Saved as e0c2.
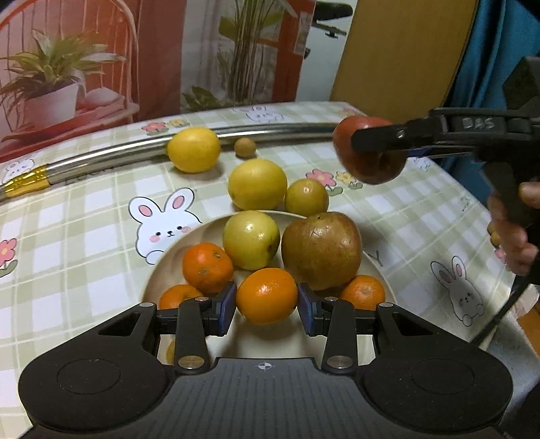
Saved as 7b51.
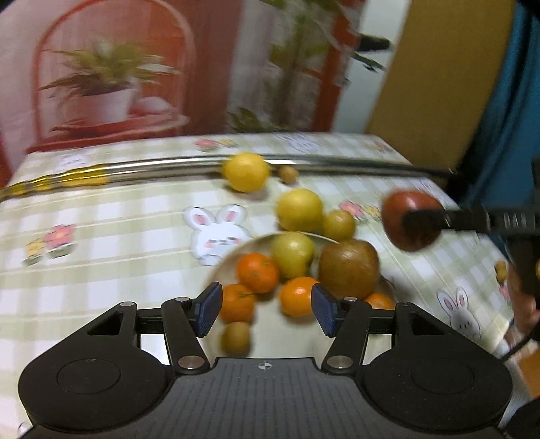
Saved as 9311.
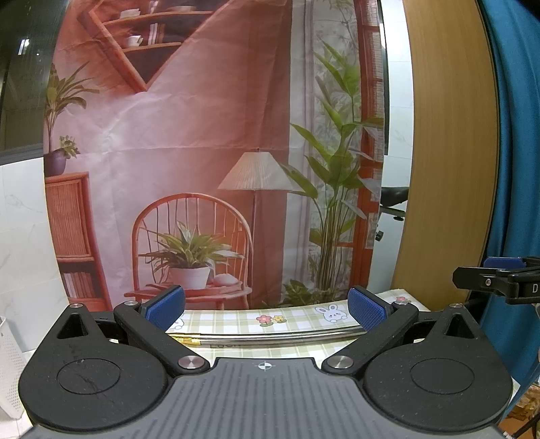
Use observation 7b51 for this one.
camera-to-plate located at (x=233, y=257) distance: 0.23 m
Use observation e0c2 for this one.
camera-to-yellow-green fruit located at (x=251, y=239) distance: 0.18 m
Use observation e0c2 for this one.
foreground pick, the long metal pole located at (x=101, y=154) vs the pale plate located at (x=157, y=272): The pale plate
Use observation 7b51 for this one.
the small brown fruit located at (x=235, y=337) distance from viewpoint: 0.18 m
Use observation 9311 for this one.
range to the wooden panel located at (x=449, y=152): 0.61 m
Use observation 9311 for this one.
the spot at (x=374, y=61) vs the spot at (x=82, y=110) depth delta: 0.17 m
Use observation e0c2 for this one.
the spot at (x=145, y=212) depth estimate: 0.24 m
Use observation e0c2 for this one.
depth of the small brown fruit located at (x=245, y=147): 0.31 m
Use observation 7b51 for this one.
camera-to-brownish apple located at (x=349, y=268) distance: 0.21 m
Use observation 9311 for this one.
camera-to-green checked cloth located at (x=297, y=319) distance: 0.66 m
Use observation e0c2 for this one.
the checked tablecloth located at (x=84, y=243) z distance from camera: 0.20 m
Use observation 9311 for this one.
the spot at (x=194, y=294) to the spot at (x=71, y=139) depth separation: 0.25 m
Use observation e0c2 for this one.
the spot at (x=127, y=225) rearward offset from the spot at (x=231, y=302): 0.09 m
